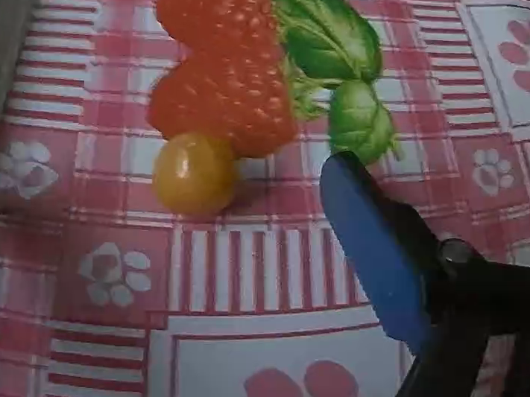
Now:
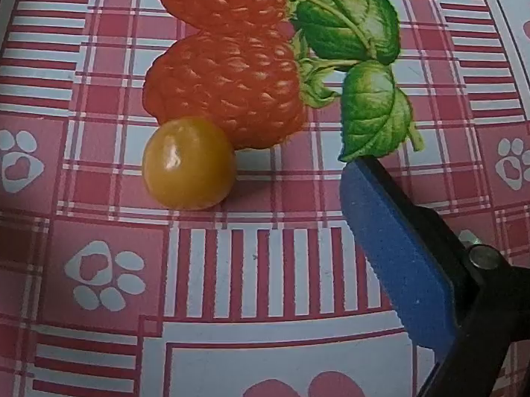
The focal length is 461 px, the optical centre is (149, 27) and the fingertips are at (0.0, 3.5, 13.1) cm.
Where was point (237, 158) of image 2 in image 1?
[236, 167]
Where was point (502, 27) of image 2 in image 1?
[479, 48]
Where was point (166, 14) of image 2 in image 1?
[167, 37]
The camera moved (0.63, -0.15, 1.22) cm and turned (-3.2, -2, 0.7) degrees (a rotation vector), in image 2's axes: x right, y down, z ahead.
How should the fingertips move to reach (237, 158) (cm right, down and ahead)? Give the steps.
In image 1: (236, 167)
Lens distortion: small
With the camera's turn undone = (236, 167) rotated by (3.2, 2, -0.7) degrees = (253, 139)
Shift in y = 139 - 158 = -19 px
Pixels from centre = 139 - 27 = 112 px
Depth = (focal length * move down - pixels from centre * move ahead) / shift = (461 * (-0.15) - 112 * 1.22) / (-19) = (-69.15 - 136.64) / (-19) = -205.79 / (-19) = 10.8 cm
Right of the camera = (x - centre x) * depth / focal length = (237 - 149) * 10.8 / 461 = 2.1 cm
Down from the camera = (y - centre y) * depth / focal length = (158 - 27) * 10.8 / 461 = 3.1 cm
From the fingertips = (right, down, depth) - fingertips = (2.1, 3.1, 10.8) - (0.0, 3.5, 13.1) = (2.1, -0.4, -2.3) cm
Between the fingers? maybe
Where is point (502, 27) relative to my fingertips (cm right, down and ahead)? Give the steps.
In image 1: (479, 48)
Lens distortion: too large to triangulate
Depth ≈ 13.7 cm
Right of the camera ≈ 13.4 cm
Down from the camera ≈ 0.0 cm
From the fingertips = (right, down, depth) - fingertips = (13.4, 0.0, 13.7) - (0.0, 3.5, 13.1) = (13.4, -3.5, 0.6) cm
Between the fingers? no
